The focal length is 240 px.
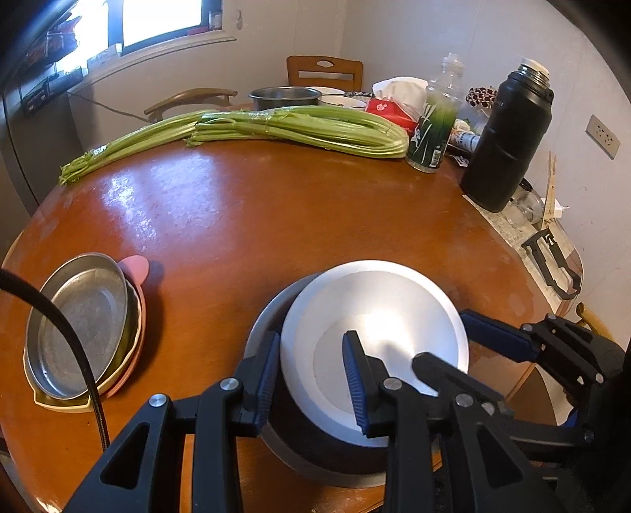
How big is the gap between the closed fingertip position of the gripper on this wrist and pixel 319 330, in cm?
1.2

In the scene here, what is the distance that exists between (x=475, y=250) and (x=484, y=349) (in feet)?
0.46

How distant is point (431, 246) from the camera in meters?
0.27

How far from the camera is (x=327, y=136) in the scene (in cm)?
35.1

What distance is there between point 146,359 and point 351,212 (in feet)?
0.88

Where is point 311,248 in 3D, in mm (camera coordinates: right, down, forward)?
(-2, -27, 245)

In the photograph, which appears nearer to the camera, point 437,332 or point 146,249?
point 437,332

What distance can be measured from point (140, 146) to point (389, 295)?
53.9cm

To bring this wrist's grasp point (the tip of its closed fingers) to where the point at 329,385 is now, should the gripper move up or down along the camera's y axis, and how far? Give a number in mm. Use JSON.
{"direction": "down", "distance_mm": 27}

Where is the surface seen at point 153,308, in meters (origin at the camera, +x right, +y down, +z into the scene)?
(-0.147, 0.030, 0.186)

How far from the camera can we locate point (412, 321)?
14.8 centimetres

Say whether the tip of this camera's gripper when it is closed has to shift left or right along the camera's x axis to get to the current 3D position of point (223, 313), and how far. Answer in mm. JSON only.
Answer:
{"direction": "left", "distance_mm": 76}

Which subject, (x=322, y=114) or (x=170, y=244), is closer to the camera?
(x=170, y=244)

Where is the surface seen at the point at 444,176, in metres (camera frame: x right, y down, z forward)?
(0.249, -0.187, 0.385)

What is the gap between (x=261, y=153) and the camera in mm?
358

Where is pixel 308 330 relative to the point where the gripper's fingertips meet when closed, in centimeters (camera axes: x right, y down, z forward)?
(-0.2, -0.4, 0.4)

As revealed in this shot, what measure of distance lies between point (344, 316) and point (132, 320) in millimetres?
158

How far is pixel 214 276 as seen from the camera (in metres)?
0.21

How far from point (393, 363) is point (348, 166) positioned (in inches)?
12.26

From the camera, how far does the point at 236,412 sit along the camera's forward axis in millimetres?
69

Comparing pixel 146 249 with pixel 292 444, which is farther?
pixel 146 249

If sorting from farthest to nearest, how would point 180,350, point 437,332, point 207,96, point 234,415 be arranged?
1. point 207,96
2. point 180,350
3. point 437,332
4. point 234,415

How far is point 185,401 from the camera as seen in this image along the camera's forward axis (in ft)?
0.23

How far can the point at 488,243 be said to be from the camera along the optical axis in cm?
28.7

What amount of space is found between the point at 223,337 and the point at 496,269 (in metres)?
0.33

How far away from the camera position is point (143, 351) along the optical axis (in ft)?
0.53

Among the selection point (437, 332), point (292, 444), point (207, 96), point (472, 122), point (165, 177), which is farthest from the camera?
point (207, 96)
